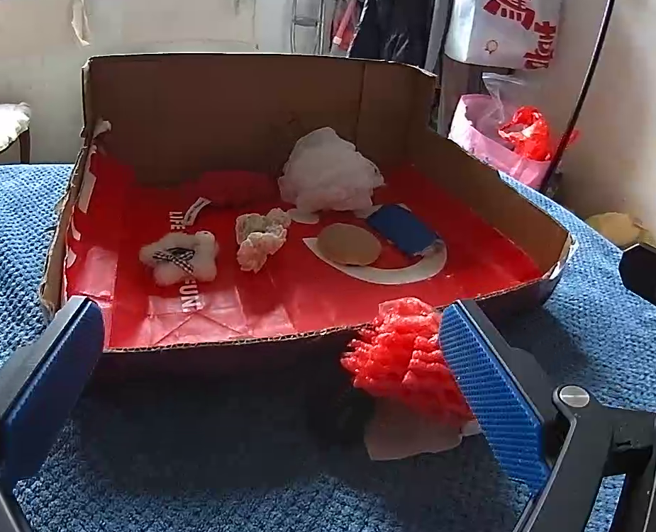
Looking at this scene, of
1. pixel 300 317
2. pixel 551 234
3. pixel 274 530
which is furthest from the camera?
pixel 551 234

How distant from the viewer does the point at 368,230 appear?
41.6cm

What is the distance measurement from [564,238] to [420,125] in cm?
22.8

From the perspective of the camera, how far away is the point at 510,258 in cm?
36.7

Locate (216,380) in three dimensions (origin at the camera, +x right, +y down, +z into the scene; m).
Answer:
(-0.063, 0.069, 0.246)

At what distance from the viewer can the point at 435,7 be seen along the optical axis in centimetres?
107.4

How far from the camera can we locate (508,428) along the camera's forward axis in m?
0.081

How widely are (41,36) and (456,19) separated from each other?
167.8 centimetres

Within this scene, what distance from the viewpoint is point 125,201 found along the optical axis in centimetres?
35.7

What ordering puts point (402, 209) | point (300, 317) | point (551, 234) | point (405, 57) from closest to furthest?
point (300, 317) → point (551, 234) → point (402, 209) → point (405, 57)

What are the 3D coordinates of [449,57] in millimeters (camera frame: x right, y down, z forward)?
(381, -601, 1170)

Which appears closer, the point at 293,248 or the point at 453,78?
the point at 293,248

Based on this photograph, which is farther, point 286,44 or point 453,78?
point 286,44

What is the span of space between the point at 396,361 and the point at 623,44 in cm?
119.4

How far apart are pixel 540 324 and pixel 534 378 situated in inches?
11.02

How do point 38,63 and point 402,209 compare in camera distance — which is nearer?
point 402,209

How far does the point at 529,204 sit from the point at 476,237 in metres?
0.069

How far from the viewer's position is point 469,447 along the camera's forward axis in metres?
0.231

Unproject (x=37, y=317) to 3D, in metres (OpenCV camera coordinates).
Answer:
(-0.188, 0.043, 0.243)

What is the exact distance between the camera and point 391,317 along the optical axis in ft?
0.741

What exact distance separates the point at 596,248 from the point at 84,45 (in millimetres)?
1936

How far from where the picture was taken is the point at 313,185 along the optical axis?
1.311ft

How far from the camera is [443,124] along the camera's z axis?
129.6 centimetres
